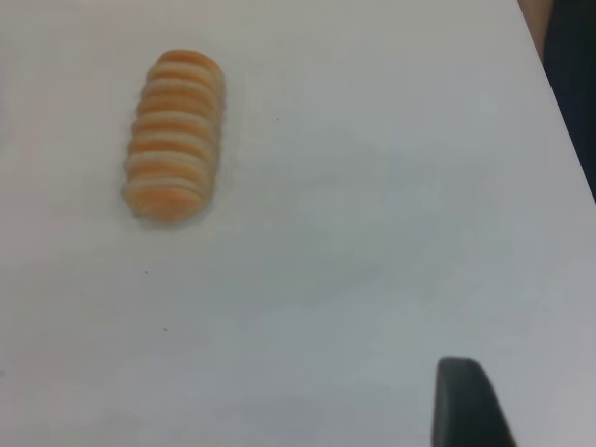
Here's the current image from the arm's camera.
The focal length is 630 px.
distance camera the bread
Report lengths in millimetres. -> around 448 millimeters
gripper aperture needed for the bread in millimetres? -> around 64 millimeters
